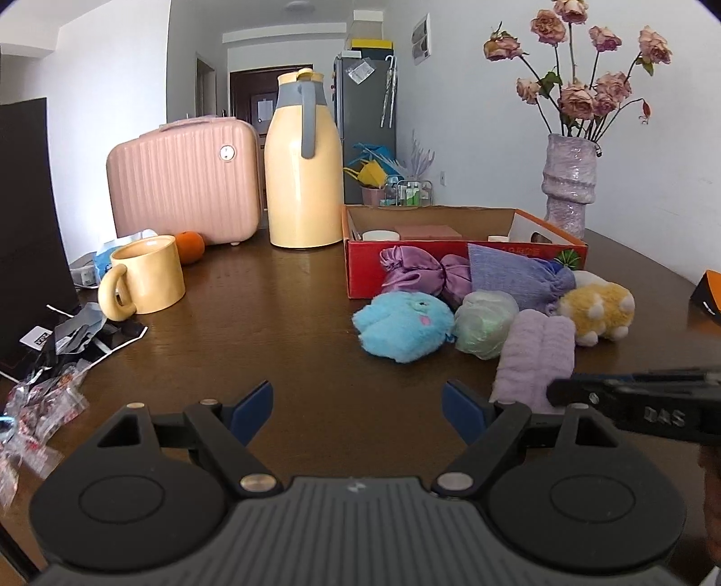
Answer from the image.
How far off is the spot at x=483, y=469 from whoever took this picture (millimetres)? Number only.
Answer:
61
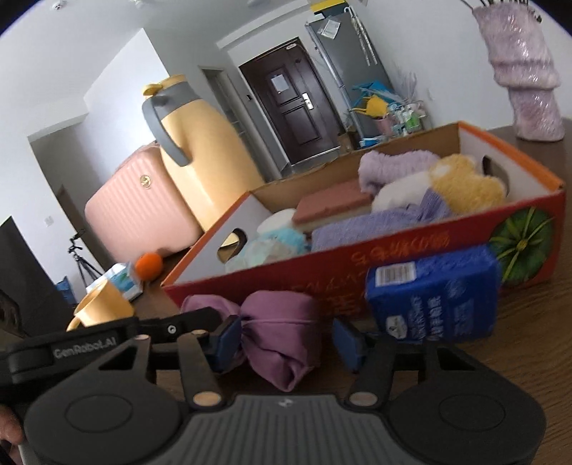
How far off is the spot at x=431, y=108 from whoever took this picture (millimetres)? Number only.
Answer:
1335
